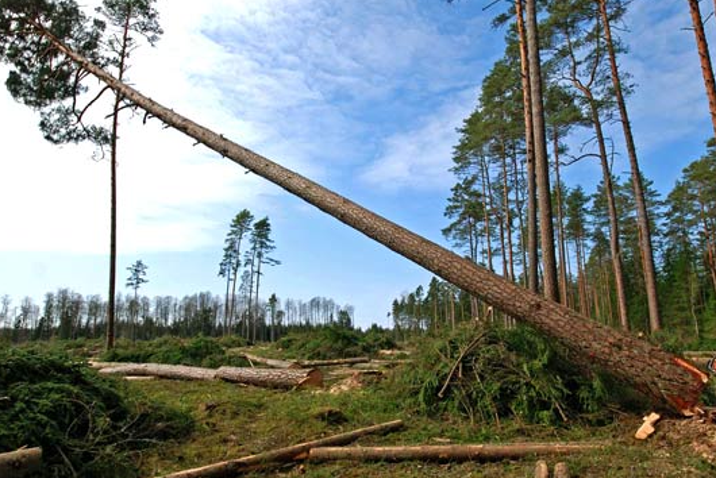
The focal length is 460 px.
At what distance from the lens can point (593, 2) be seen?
15.4 m

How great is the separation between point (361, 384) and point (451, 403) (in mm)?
2581

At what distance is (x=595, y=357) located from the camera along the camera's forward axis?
5566 millimetres

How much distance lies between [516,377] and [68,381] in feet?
18.2

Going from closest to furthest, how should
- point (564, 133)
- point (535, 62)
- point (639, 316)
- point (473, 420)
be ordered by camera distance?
point (473, 420)
point (535, 62)
point (564, 133)
point (639, 316)

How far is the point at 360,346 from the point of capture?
17.1m

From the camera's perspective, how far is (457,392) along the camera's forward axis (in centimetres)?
618

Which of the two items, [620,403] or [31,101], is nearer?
[620,403]

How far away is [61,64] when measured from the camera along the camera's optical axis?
39.5 ft

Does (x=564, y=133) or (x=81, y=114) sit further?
(x=564, y=133)

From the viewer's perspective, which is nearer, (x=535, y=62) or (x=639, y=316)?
(x=535, y=62)

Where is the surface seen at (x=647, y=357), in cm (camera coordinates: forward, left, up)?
(524, -347, -141)

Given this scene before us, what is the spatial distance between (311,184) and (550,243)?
4.86 m

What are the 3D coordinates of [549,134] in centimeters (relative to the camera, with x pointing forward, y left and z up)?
(2053, -881, 480)

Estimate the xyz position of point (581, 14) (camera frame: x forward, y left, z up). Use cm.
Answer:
(1573, -792, 793)

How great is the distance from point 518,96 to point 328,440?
57.9 feet

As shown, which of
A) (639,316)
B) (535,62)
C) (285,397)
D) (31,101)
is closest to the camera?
(285,397)

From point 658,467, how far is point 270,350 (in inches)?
673

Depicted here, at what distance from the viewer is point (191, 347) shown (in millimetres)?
14024

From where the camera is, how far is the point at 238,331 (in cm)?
5790

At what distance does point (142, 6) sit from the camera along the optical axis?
16.9 metres

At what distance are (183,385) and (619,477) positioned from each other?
901 cm

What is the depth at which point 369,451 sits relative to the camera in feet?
15.5
